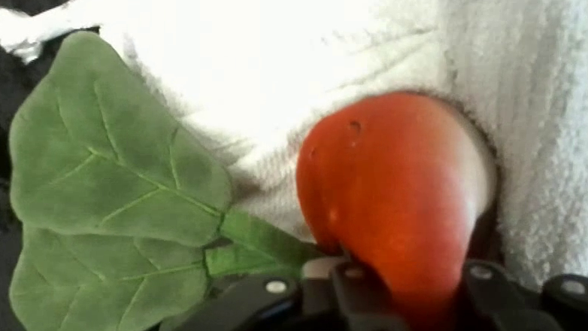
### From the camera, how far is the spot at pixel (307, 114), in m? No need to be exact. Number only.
0.18

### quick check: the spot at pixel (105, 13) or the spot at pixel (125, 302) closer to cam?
spot at pixel (125, 302)

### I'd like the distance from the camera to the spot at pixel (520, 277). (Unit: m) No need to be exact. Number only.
0.14

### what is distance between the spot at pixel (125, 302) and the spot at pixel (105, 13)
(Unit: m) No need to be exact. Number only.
0.11

